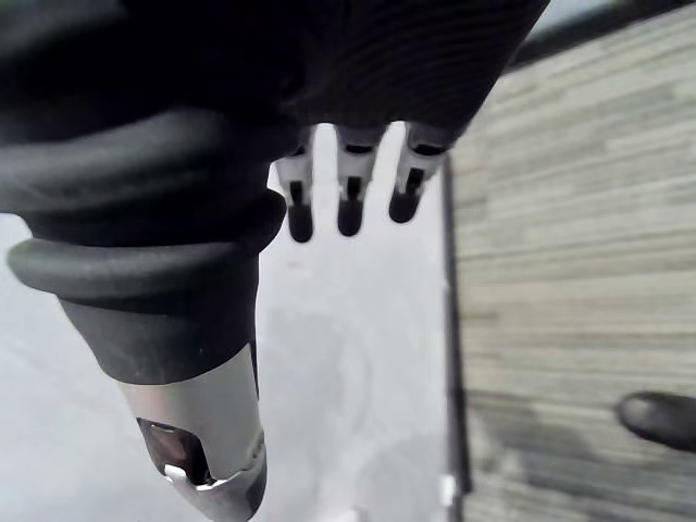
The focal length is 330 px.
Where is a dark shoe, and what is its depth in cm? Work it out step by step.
Pixel: (658, 418)
Opposite edges: (652, 441), (661, 391)
Apparent size = sqrt((661 - 652)^2 + (441 - 391)^2) = 51 px
Real size ≈ 6.8 cm
Depth = focal length * real size / apparent size = 330 * 6.8 / 51 = 44.0 cm
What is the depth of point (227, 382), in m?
0.077
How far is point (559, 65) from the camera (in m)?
0.622
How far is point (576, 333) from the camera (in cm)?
51.3
